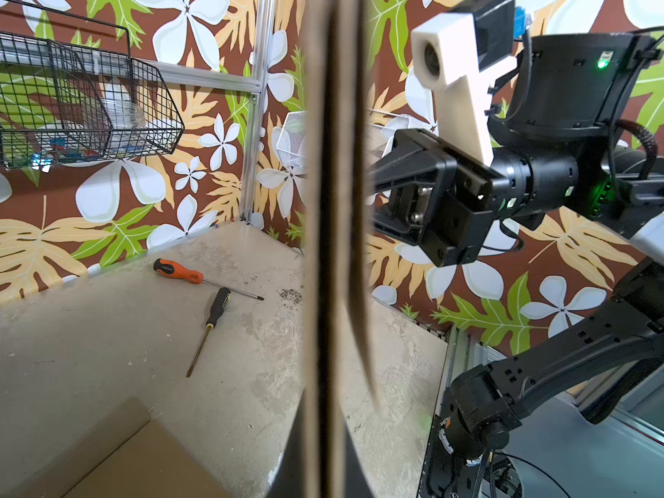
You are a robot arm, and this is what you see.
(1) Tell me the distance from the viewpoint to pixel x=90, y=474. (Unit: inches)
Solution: ~13.0 in
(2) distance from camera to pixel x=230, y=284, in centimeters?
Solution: ~66.5 cm
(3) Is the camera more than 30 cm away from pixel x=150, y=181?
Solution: yep
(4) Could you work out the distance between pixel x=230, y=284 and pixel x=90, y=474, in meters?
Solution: ~0.382 m
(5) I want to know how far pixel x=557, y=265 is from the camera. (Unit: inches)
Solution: ~23.4 in
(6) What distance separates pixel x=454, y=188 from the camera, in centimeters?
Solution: ~20.1 cm
